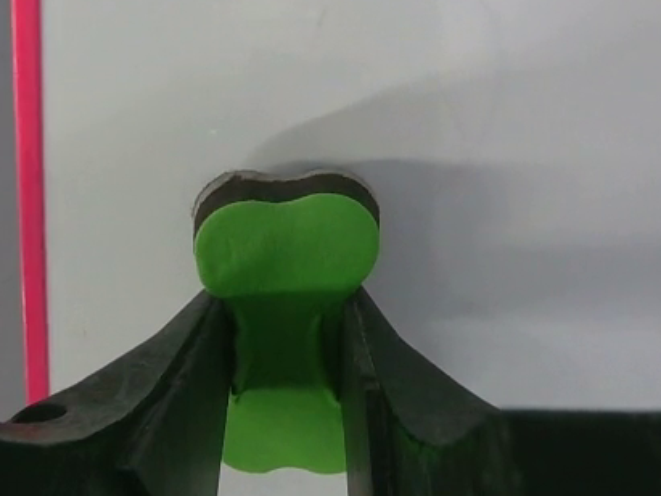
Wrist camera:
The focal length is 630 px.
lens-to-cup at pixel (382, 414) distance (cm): not in this picture
